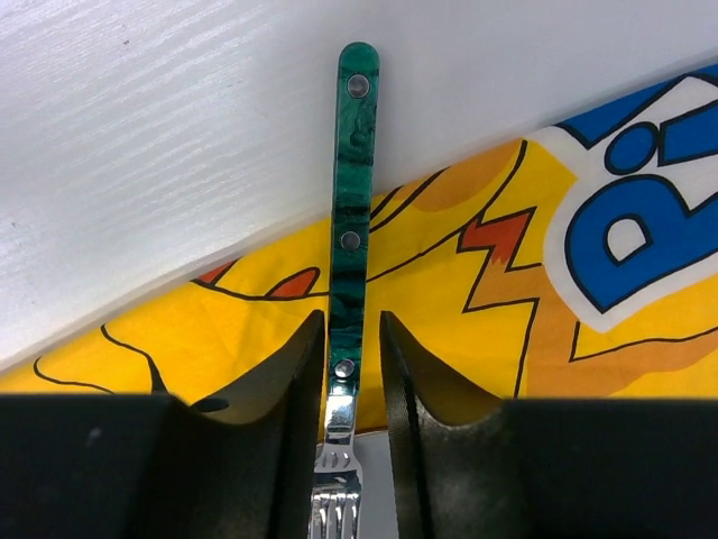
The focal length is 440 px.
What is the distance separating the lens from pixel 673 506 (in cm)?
3.0

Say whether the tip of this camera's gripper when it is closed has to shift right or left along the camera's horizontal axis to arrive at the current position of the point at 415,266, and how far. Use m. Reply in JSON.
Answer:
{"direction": "right", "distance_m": 0.024}

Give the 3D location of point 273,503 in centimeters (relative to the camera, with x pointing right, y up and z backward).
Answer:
(-1.3, -3.4, -6.4)

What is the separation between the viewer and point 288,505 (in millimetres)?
69

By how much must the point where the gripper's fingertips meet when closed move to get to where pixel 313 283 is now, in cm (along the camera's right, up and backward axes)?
(-1.3, 1.4, -1.0)

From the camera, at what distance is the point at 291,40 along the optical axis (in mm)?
126

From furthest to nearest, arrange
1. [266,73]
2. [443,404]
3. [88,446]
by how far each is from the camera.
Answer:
[266,73]
[443,404]
[88,446]

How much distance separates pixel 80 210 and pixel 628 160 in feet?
0.602

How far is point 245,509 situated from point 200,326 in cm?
11.4

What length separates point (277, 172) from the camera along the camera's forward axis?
14.3 cm

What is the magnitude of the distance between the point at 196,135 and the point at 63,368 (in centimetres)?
10.5

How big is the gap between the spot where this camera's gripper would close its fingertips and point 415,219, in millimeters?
42

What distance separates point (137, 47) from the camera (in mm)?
124

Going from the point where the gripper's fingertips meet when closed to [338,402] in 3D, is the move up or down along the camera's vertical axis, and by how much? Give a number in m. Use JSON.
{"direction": "down", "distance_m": 0.029}

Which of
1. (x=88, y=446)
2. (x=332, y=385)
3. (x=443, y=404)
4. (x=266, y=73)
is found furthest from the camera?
(x=332, y=385)

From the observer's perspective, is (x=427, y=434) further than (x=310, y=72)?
No

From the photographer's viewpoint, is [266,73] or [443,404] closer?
[443,404]

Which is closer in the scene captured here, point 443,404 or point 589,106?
point 443,404

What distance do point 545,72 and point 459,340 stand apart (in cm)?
10.1

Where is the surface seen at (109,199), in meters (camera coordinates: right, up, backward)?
(-0.083, 0.024, -0.144)

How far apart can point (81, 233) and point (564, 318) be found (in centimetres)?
18.2

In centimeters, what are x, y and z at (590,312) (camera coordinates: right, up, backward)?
(9.2, -1.6, -17.5)

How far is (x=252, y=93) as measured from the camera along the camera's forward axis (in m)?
0.132

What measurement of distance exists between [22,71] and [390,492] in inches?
8.54

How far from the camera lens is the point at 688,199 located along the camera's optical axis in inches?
6.05

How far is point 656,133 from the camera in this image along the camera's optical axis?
141mm

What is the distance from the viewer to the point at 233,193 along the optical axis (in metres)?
0.145
